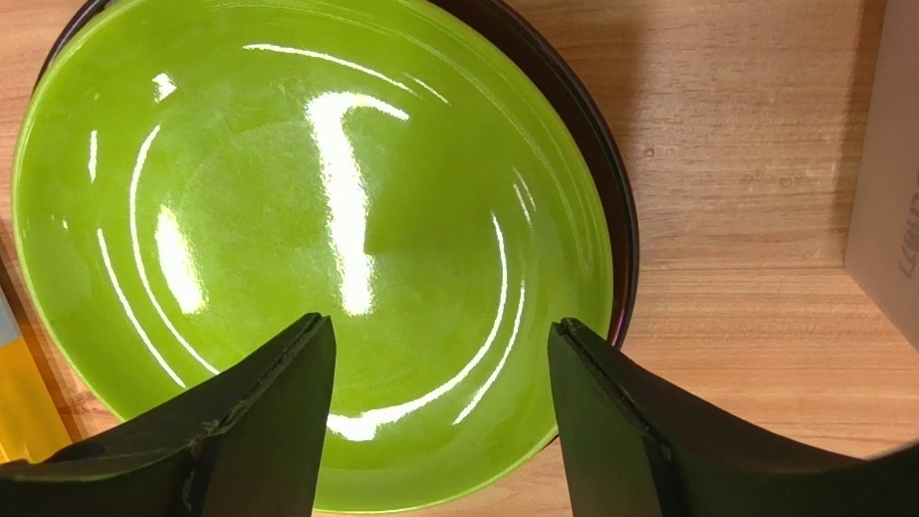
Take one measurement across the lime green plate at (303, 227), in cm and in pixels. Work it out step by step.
Actual span ≈ 14.4 cm
Edges: (40, 79), (619, 348)
Apparent span = √((619 - 40)² + (348 - 79)²) = 638 px
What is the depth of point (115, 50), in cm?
13.9
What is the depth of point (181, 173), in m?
0.17
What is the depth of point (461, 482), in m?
0.18
